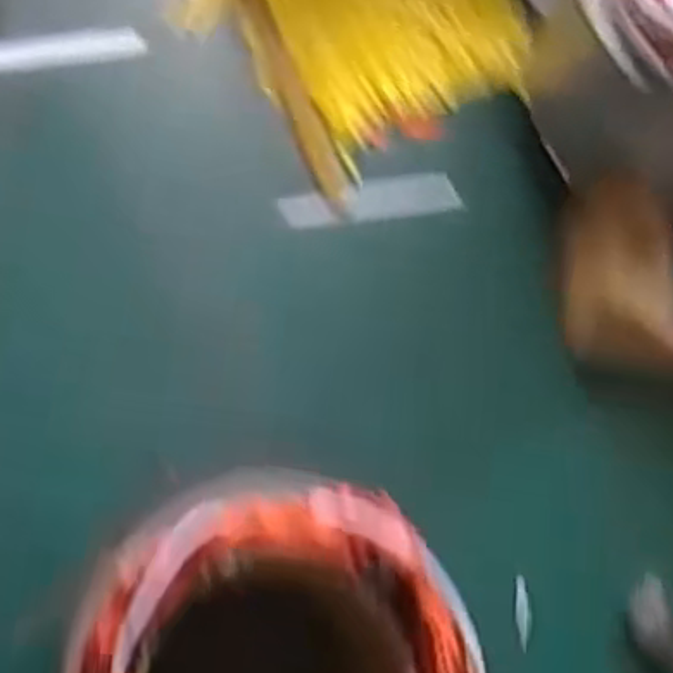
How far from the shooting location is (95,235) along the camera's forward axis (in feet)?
2.577

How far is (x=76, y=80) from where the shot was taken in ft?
2.408

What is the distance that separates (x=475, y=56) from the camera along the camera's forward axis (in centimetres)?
64.9

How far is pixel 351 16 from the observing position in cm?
64.4

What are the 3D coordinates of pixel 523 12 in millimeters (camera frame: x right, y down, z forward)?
(125, -218, 676)

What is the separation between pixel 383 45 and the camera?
64.4 cm

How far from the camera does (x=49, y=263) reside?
2.608ft

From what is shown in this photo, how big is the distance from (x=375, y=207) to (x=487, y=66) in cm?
12.2

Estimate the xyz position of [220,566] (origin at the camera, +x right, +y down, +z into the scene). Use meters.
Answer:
(-0.046, 0.088, 0.406)

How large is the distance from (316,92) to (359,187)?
2.77 inches

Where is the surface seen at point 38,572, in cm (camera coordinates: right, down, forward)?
(-22.3, 17.3, 77.1)

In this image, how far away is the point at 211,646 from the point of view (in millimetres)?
521

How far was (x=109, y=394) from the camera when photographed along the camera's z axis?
2.619ft

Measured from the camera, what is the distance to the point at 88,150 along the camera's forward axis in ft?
2.508

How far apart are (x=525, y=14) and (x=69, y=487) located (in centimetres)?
48.2
